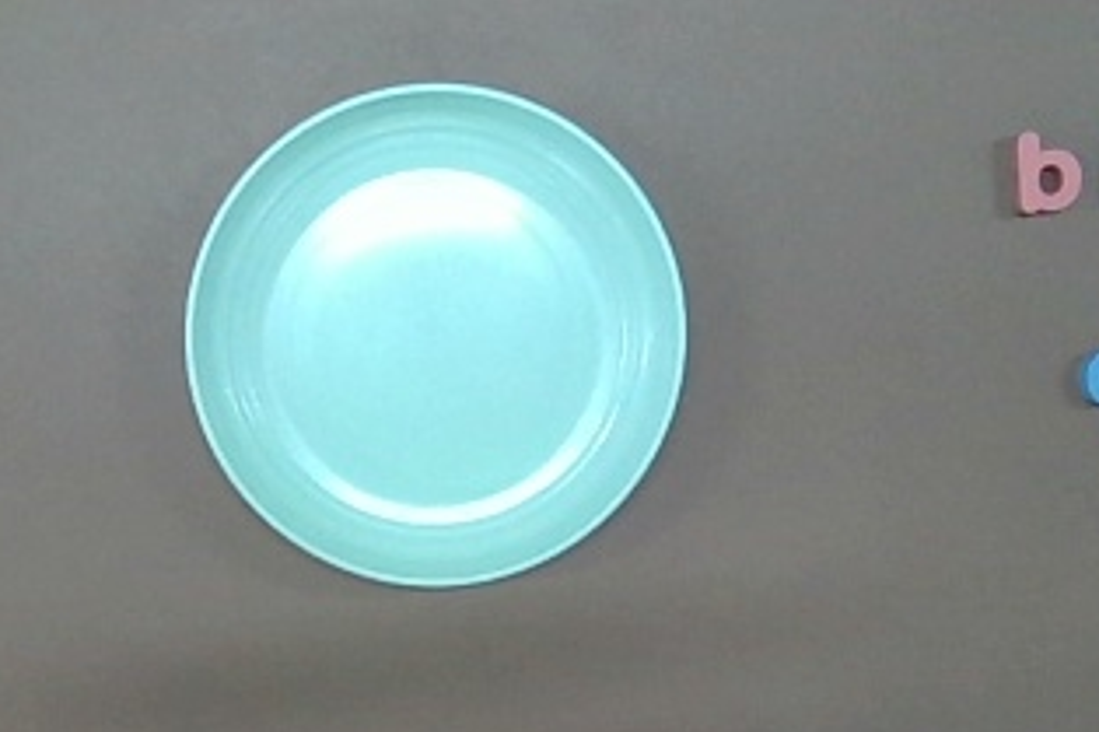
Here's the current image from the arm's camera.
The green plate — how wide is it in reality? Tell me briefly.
That'd be about 19.7 cm.
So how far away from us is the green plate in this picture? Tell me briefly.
It's 55.6 cm away.
